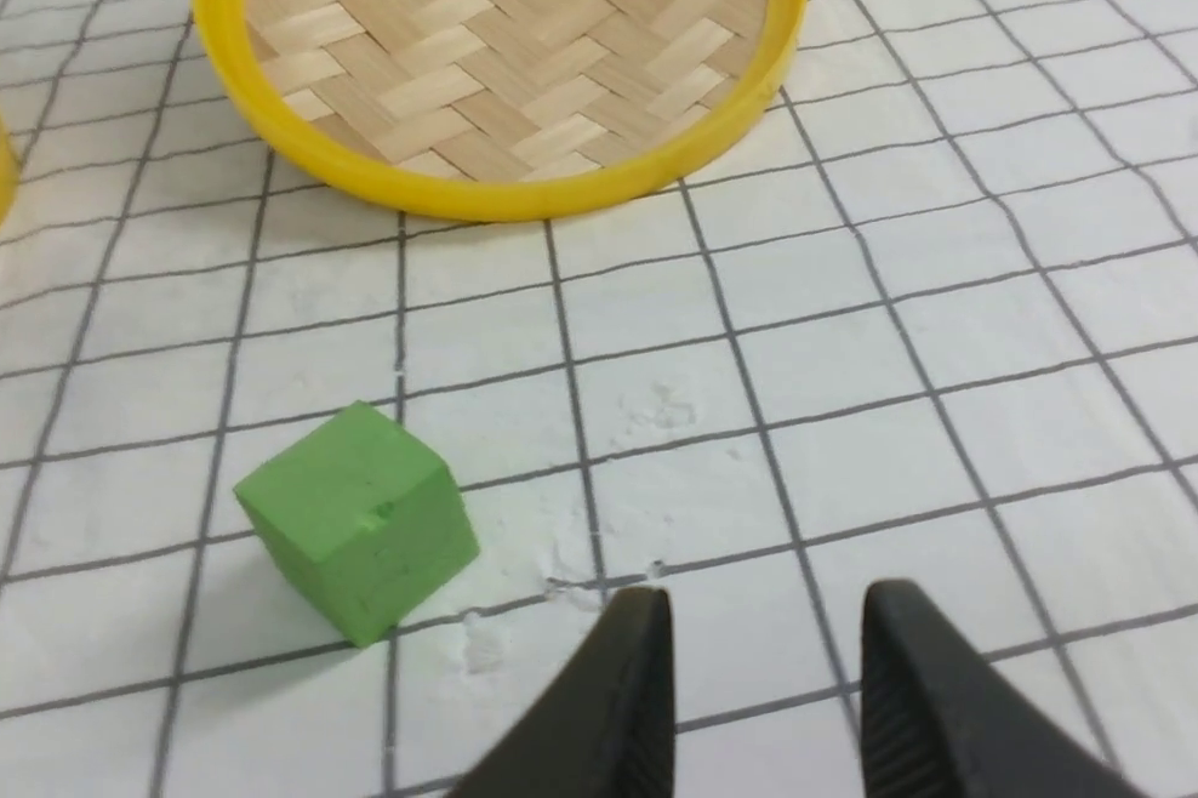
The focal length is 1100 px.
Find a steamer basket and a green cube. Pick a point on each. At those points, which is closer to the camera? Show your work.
Steamer basket: at (497, 72), depth ≈ 41.1 cm
Green cube: at (352, 499), depth ≈ 23.7 cm
Comparison: 23.7 < 41.1
Closer: green cube
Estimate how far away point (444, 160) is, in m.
0.386
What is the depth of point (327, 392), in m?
0.316
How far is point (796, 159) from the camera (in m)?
0.385
